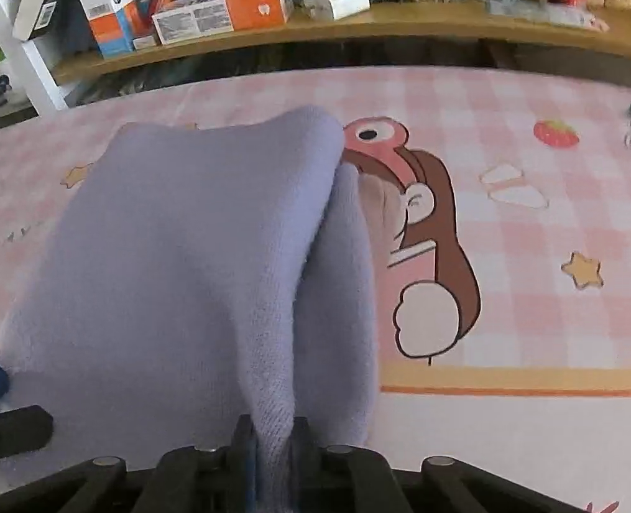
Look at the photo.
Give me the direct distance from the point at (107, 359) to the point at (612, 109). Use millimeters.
426 mm
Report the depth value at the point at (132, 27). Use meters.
0.480 m
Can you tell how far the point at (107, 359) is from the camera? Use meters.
0.174 m
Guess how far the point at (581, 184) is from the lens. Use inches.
10.8 in
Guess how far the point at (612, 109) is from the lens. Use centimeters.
33.7 cm
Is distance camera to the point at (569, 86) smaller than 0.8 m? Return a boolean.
True
